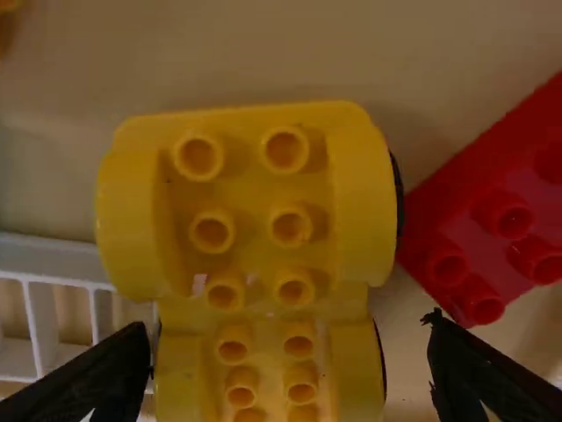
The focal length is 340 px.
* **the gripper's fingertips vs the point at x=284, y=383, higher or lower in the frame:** higher
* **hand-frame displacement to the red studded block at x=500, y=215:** right 0.04m / up 0.04m / back 0.01m
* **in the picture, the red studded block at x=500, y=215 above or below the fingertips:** above
